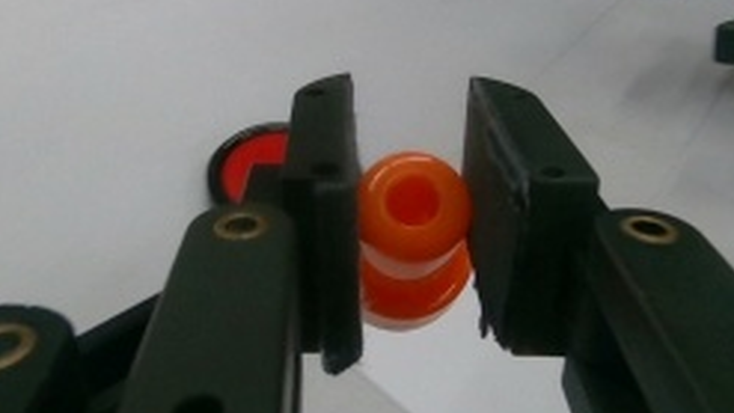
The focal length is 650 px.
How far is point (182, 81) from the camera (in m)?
0.333
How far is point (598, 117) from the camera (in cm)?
36.7
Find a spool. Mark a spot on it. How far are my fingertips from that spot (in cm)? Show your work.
Where the fingertips would meet: at (393, 165), depth ≈ 10.8 cm
Spool: at (411, 191), depth ≈ 10.7 cm
Forward = object depth − fingertip depth = 10.7 − 10.8 = -0.1 cm
Right of the fingertips ≈ 0.3 cm
Down from the fingertips ≈ 0.4 cm
Distance = √(forward² + right² + down²) = √((-0.1)² + 0.3² + 0.4²) = 0.5 cm
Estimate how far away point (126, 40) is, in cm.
35.0
